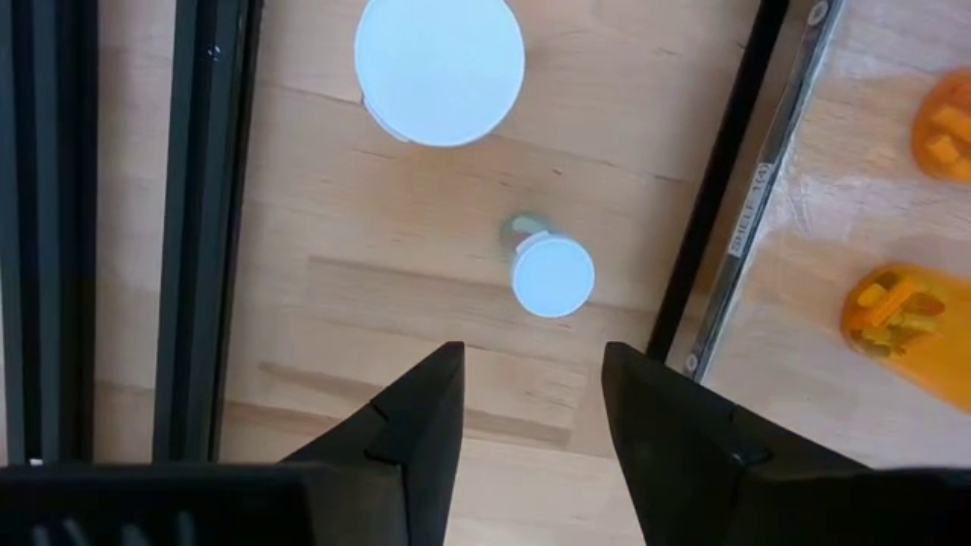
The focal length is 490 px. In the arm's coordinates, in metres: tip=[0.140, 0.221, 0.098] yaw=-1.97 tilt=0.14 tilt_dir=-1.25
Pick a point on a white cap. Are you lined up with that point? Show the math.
White cap: at (440, 52)
Spot straight below the gripper: (487, 257)
Offset right in the picture ≈ -0.019 m
Offset up in the picture ≈ 0.070 m
Picture right, in the arm's axes = (cos(yaw), sin(yaw)) = (cos(-1.97), sin(-1.97)) = (-0.389, -0.921)
Picture up, in the arm's axes = (-sin(yaw), cos(yaw)) = (0.921, -0.389)
Move = offset right × picture right + offset up × picture up = -0.019 × (-0.389, -0.921) + 0.070 × (0.921, -0.389) = (0.072, -0.010) m
Target = tip + move = (0.140, 0.221) + (0.072, -0.010) = (0.212, 0.211) m
Length of the move = √(0.072² + (-0.010)²) = 0.073 m
Lined up (within 0.02 m)? 0.073 ≥ 0.02, so no
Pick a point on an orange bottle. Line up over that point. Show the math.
Orange bottle: at (908, 304)
Spot straight below the gripper: (487, 257)
Offset right in the picture ≈ 0.147 m
Offset up in the picture ≈ -0.009 m
Picture right, in the arm's axes = (cos(yaw), sin(yaw)) = (cos(-1.97), sin(-1.97)) = (-0.389, -0.921)
Picture up, in the arm's axes = (-sin(yaw), cos(yaw)) = (0.921, -0.389)
Move = offset right × picture right + offset up × picture up = 0.147 × (-0.389, -0.921) + (-0.009) × (0.921, -0.389) = (-0.065, -0.132) m
Target = tip + move = (0.140, 0.221) + (-0.065, -0.132) = (0.075, 0.089) m
Length of the move = √((-0.065)² + (-0.132)²) = 0.147 m
Lined up to begin with (within 0.02 m)? 0.147 ≥ 0.02, so no
